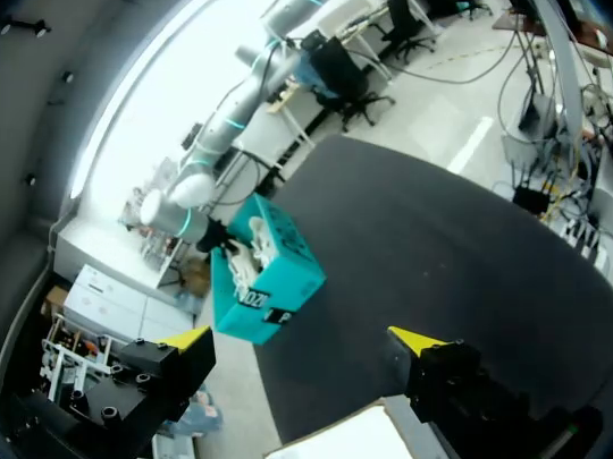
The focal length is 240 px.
> Looking at this photo, what's the depth of the spot at pixel [475, 111]?
1.33 m
> What's the range from the camera to the spot at pixel [242, 374]?
1.78 m
> Depth of the shoebox at [268, 286] from the viewer?
0.53 m
